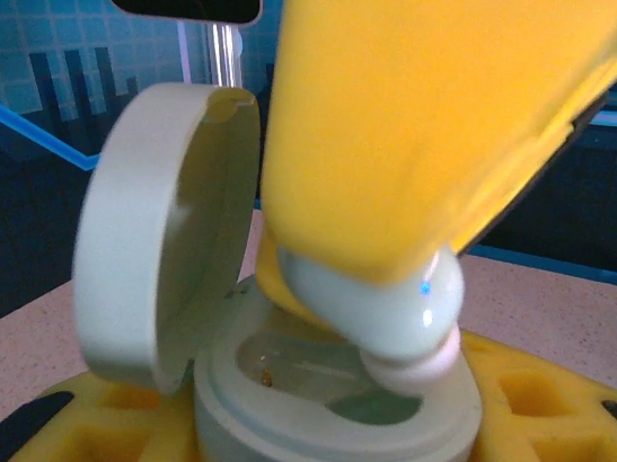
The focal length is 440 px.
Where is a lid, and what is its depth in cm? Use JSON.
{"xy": [137, 236], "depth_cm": 4.0}
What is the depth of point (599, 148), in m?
0.571
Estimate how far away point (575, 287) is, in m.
0.566
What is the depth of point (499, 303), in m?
0.537
